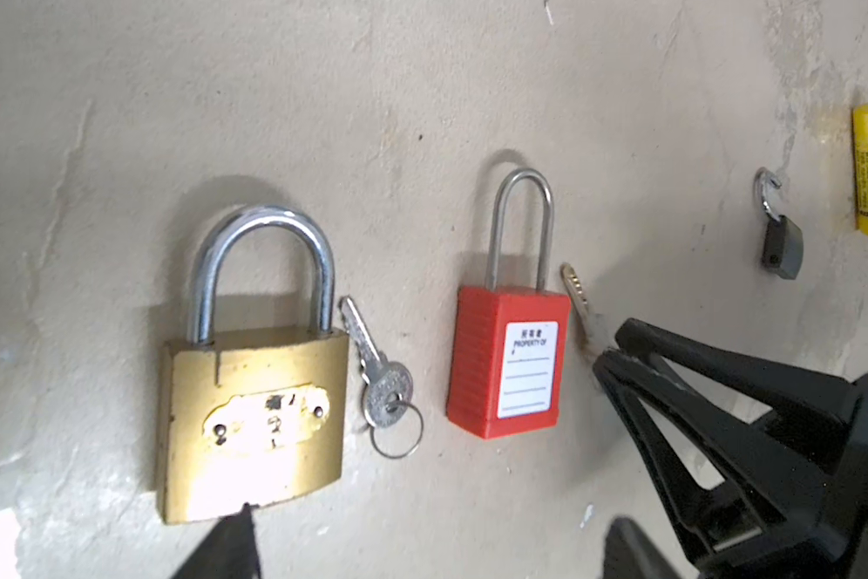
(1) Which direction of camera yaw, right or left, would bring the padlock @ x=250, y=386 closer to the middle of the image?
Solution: left
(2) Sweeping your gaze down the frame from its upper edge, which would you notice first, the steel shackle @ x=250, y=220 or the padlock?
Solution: the steel shackle
